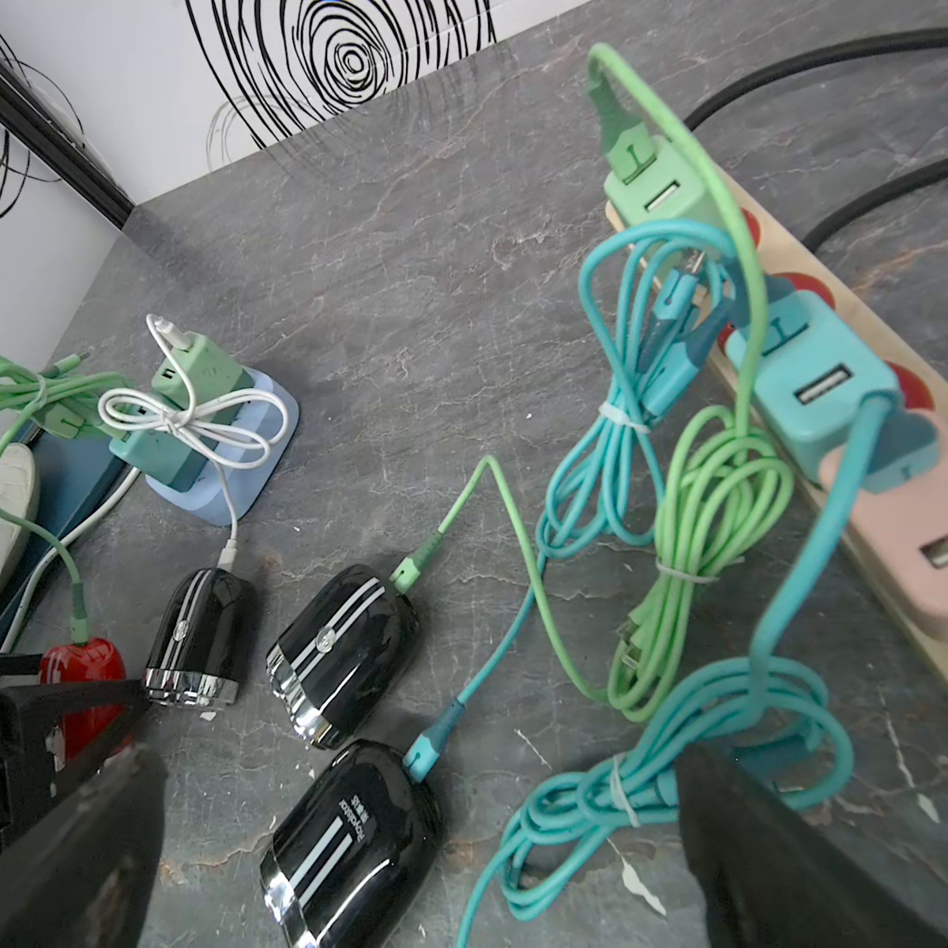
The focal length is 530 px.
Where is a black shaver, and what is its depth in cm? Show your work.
Location: (346, 646)
Edges: (294, 620), (385, 690)
Size in the image = √((385 - 294)² + (690 - 620)²) = 115 px
Physical size ≈ 5.4 cm
Depth = focal length × physical size / size in the image = 530 × 5.4 / 115 = 24.9 cm
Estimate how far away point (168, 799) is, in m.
0.28
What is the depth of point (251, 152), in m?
0.66
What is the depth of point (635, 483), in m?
0.23
